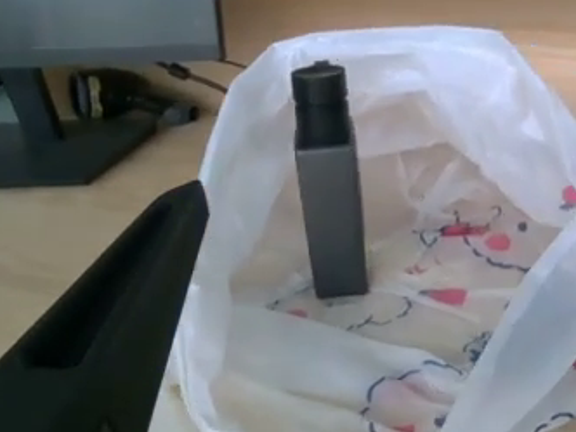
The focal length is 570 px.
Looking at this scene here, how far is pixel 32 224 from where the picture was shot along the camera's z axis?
0.531m

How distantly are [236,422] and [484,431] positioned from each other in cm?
10.6

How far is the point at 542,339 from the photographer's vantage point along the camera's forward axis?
242 mm

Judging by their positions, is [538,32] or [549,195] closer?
[549,195]

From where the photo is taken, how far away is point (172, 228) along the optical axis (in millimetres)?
106

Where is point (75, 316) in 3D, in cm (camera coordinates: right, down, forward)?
(-3.0, 1.5, 8.8)

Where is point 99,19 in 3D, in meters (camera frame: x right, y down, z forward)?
(-0.183, -0.196, 0.599)

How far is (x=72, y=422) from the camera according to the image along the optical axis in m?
0.073

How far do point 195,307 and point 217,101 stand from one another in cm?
50.4

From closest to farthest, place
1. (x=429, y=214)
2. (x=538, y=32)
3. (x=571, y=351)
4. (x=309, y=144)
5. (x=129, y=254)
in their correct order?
(x=129, y=254), (x=571, y=351), (x=309, y=144), (x=429, y=214), (x=538, y=32)

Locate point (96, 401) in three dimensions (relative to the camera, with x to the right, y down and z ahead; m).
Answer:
(-0.024, 0.024, 0.078)

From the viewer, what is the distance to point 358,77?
407 mm

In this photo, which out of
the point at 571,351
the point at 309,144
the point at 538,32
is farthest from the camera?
the point at 538,32

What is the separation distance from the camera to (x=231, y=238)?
0.358 m

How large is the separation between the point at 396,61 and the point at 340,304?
0.174 meters

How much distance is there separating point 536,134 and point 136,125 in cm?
49.3

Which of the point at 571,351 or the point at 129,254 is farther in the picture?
the point at 571,351

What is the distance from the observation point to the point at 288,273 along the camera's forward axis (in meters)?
0.384

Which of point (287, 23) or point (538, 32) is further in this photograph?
point (287, 23)

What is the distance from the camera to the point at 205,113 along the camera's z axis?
0.752 m

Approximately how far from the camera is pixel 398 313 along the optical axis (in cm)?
32.8

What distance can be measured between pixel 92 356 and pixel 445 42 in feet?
1.145

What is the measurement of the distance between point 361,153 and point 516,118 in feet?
0.456
